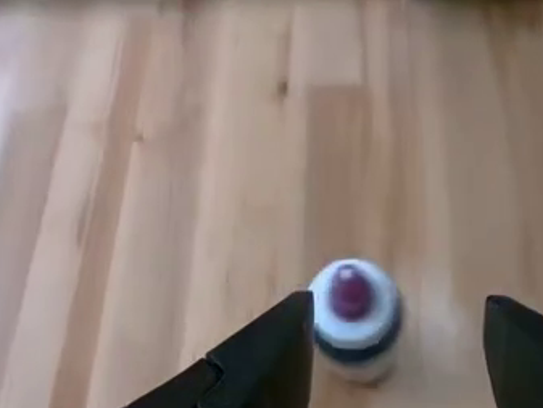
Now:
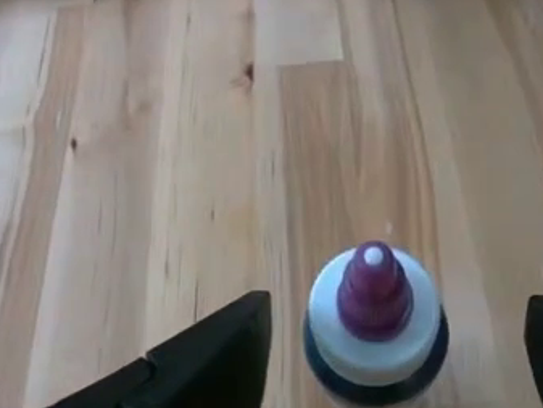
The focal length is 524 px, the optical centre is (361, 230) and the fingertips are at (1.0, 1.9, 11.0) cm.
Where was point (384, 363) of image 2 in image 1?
[358, 334]
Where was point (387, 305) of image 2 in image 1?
[363, 303]
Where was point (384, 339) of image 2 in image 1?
[357, 320]
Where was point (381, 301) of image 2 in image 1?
[355, 300]
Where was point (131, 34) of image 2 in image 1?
[188, 45]
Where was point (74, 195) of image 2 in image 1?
[138, 181]
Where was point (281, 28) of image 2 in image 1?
[312, 50]
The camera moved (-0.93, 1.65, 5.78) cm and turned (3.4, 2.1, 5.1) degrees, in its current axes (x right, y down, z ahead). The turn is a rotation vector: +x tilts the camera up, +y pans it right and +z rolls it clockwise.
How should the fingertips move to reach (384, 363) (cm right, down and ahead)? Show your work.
In image 1: (358, 334)
Lens distortion: small
With the camera's turn undone = (358, 334) rotated by (-3.4, -2.1, -5.1) degrees = (349, 367)
Shift in x = 349 − 384 = -35 px
Pixels from centre = 349 − 361 = -12 px
Depth = (focal length × move right − pixels from centre × move ahead) ÷ shift = (524 × (-0.93) − (-12) × 5.78) ÷ (-35) = (-487.32 − (-69.36)) ÷ (-35) = -417.96 ÷ (-35) = 11.9 cm
Right of the camera = (x − centre x) × depth ÷ focal length = (384 − 361) × 11.9 ÷ 524 = 0.5 cm
Down from the camera = (y − centre y) × depth ÷ focal length = (363 − 230) × 11.9 ÷ 524 = 3.0 cm
Offset = (right, down, depth) − fingertips = (0.5, 3.0, 11.9) − (1.0, 1.9, 11.0) = (-0.5, 1.1, 0.9) cm
Between the fingers? maybe
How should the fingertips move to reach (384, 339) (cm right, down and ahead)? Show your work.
In image 1: (357, 320)
Lens distortion: small
With the camera's turn undone = (357, 320) rotated by (-3.4, -2.1, -5.1) degrees = (347, 353)
Shift in x = 347 − 384 = -37 px
Pixels from centre = 347 − 361 = -14 px
Depth = (focal length × move right − pixels from centre × move ahead) ÷ shift = (524 × (-0.93) − (-14) × 5.78) ÷ (-37) = (-487.32 − (-80.92)) ÷ (-37) = -406.4 ÷ (-37) = 11.0 cm
Right of the camera = (x − centre x) × depth ÷ focal length = (384 − 361) × 11.0 ÷ 524 = 0.5 cm
Down from the camera = (y − centre y) × depth ÷ focal length = (339 − 230) × 11.0 ÷ 524 = 2.3 cm
Offset = (right, down, depth) − fingertips = (0.5, 2.3, 11.0) − (1.0, 1.9, 11.0) = (-0.5, 0.4, 0.0) cm
Between the fingers? yes
